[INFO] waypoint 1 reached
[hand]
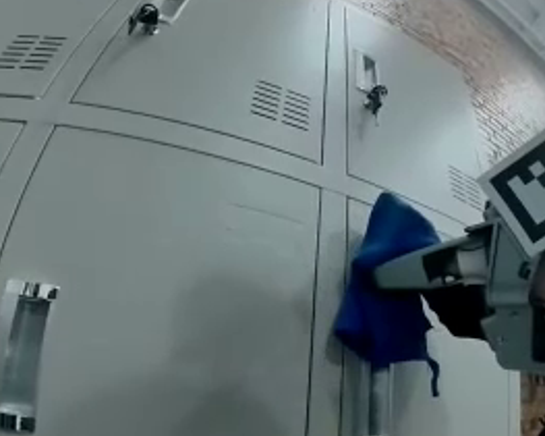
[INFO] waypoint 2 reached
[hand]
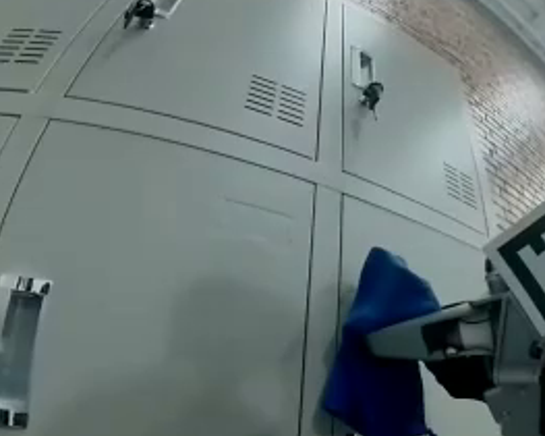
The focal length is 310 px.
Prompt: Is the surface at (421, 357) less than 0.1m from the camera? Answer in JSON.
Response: {"estimate": false}

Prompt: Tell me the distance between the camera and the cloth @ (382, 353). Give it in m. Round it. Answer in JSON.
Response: {"estimate_m": 0.21}

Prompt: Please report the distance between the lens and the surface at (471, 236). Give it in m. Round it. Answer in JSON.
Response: {"estimate_m": 0.40}

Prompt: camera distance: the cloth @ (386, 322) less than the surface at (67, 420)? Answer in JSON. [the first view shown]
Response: {"estimate": false}

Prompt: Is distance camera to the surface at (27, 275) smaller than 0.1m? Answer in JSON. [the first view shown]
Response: {"estimate": false}

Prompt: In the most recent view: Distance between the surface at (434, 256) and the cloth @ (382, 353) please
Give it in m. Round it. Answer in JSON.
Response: {"estimate_m": 0.19}

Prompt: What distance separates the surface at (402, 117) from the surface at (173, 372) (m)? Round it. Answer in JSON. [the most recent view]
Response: {"estimate_m": 0.46}

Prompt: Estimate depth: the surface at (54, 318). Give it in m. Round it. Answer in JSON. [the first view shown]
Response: {"estimate_m": 0.20}

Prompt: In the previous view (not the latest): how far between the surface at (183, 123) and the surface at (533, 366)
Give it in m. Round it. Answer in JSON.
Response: {"estimate_m": 0.37}

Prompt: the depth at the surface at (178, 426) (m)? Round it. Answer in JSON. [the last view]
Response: {"estimate_m": 0.19}

